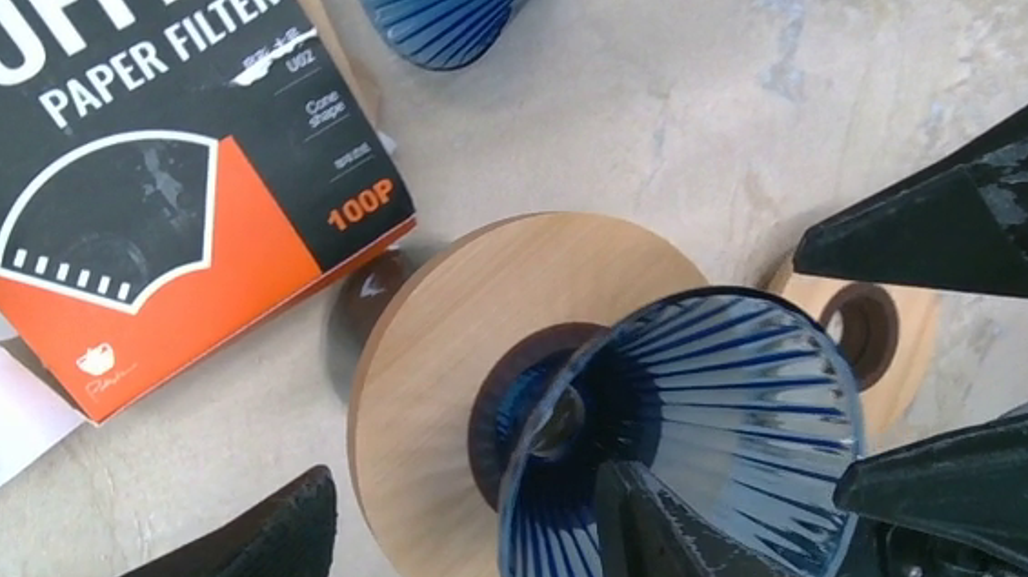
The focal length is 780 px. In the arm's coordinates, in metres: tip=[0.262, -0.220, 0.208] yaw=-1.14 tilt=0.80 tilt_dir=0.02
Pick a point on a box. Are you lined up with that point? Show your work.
Box: pixel (82, 84)
Going straight down, the gripper lands at: (405, 417)
Error right in the image: about -0.077 m
Error up in the image: about 0.091 m
Image right, in the arm's axes = (cos(yaw), sin(yaw)) = (cos(-1.14), sin(-1.14)) = (0.418, -0.909)
Image up, in the arm's axes = (-sin(yaw), cos(yaw)) = (0.909, 0.418)
Move = error right * image right + error up * image up = -0.077 * (0.418, -0.909) + 0.091 * (0.909, 0.418) = (0.051, 0.108) m
New position = tip + move = (0.262, -0.220) + (0.051, 0.108) = (0.313, -0.112) m
Length of the move = sqrt(0.051^2 + 0.108^2) = 0.119 m
Lined up (within 0.02 m)? 0.119 >= 0.02, so no
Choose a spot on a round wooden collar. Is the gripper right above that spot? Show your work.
Round wooden collar: pixel (550, 270)
Going straight down, the gripper lands at: (405, 417)
Error right in the image: about 0.039 m
Error up in the image: about 0.037 m
Image right, in the arm's axes = (cos(yaw), sin(yaw)) = (cos(-1.14), sin(-1.14)) = (0.418, -0.909)
Image up, in the arm's axes = (-sin(yaw), cos(yaw)) = (0.909, 0.418)
Move = error right * image right + error up * image up = 0.039 * (0.418, -0.909) + 0.037 * (0.909, 0.418) = (0.050, -0.020) m
New position = tip + move = (0.262, -0.220) + (0.050, -0.020) = (0.312, -0.240) m
Length of the move = sqrt(0.050^2 + (-0.020)^2) = 0.054 m
Lined up (within 0.02 m)? 0.054 >= 0.02, so no
